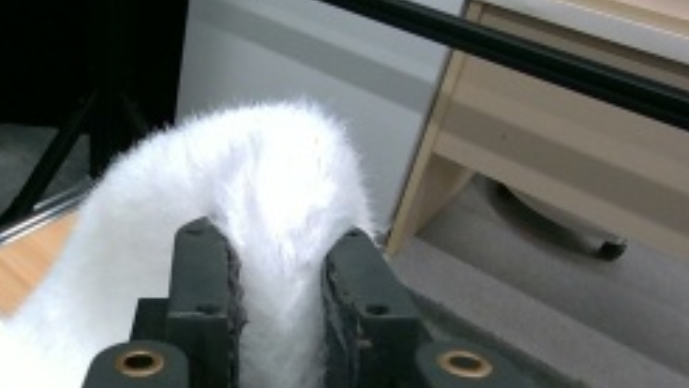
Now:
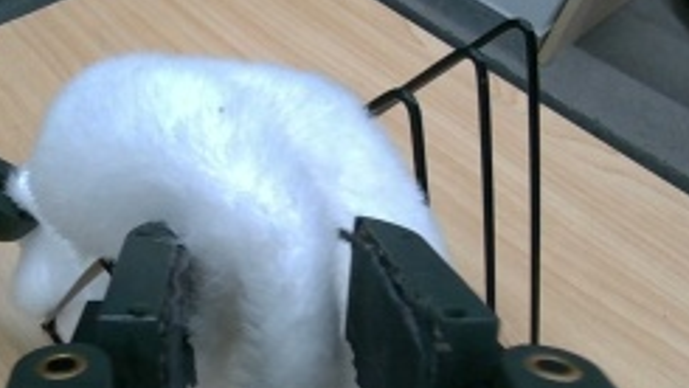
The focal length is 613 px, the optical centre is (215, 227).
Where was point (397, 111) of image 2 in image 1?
hidden
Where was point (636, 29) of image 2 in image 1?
[464, 220]
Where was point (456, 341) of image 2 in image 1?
on the gripper
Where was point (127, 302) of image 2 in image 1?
on the gripper
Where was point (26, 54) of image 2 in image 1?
out of view
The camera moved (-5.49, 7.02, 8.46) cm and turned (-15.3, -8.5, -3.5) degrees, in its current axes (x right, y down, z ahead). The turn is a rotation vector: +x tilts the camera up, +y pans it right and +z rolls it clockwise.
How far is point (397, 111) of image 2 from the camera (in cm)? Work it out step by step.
In image 1: hidden, so can't triangulate
Depth by eye ≈ 42.5 cm
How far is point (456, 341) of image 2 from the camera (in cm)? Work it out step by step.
In image 1: it moves with the camera, so can't triangulate
Depth by eye ≈ 7.0 cm
